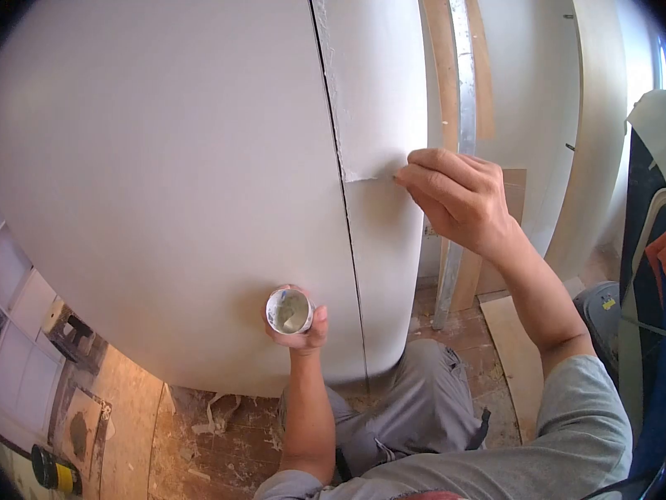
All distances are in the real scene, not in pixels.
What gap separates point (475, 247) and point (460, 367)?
0.51 metres

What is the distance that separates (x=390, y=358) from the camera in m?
0.64

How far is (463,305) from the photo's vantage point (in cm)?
108.1

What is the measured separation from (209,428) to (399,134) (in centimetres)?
123.9

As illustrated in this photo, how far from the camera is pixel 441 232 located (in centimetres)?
25.5

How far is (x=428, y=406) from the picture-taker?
505 mm

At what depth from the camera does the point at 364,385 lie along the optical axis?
28.02 inches

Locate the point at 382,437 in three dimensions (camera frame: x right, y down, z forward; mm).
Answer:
(123, 466, 506)

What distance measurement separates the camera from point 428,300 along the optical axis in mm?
1200

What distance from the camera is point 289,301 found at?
1.251 ft

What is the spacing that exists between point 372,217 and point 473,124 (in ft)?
1.84

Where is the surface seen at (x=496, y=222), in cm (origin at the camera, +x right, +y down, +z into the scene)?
(15.5, -2.7, 20.8)

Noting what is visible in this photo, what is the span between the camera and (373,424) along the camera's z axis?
1.736ft

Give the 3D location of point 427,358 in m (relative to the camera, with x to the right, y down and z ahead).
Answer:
(0.252, 0.287, 0.610)

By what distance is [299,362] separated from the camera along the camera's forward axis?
1.362 feet

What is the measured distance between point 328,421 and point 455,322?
86.4 cm
